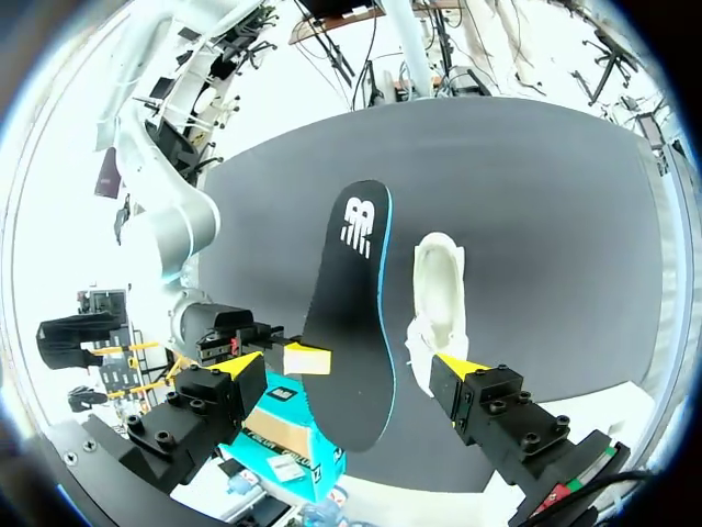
[request] Which is the closer of the two, point 396,175 or point 372,342?
[reply] Point 372,342, by the look of it.
[request] From the camera's viewpoint, is point 407,400 closer in than point 310,188?
[reply] yes
[request] Find the depth of point 527,302. (Unit: centimeters)
[reply] Approximately 33.3 centimetres.
[request] Is point 464,171 nearer than 72 centimetres to the camera or not?
[reply] yes
